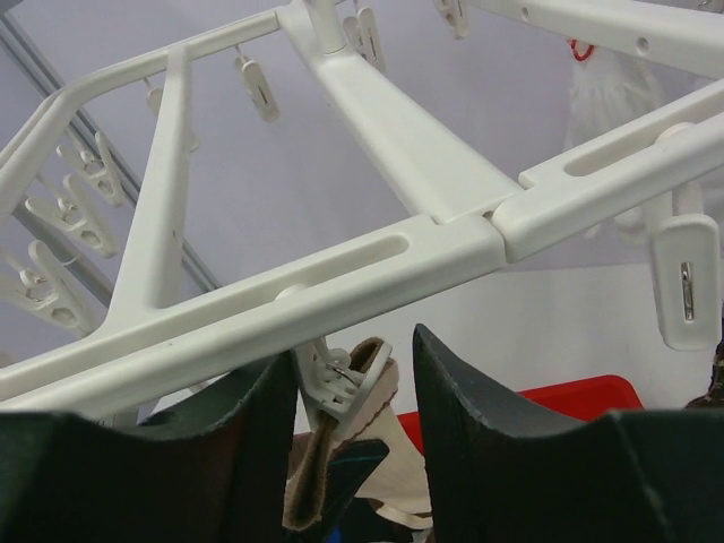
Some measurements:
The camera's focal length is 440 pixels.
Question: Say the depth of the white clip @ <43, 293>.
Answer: 7.9 inches

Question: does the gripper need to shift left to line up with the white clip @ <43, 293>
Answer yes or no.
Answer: yes

